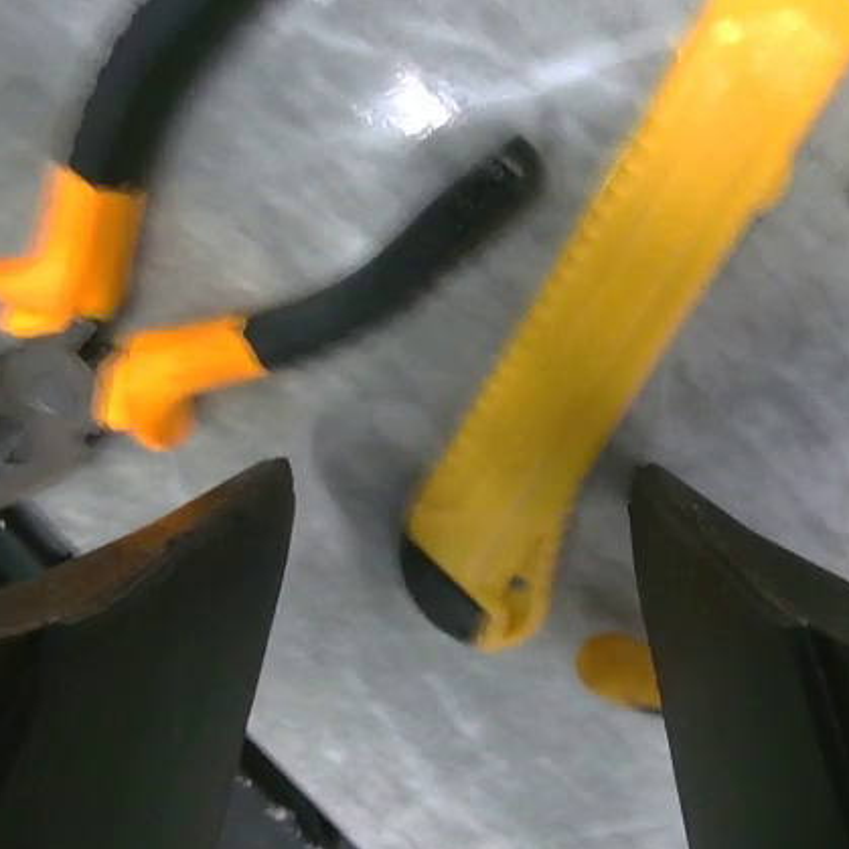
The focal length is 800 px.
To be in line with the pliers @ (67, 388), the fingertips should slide 7.6 cm left.
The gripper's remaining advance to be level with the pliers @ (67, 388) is 1.5 cm.
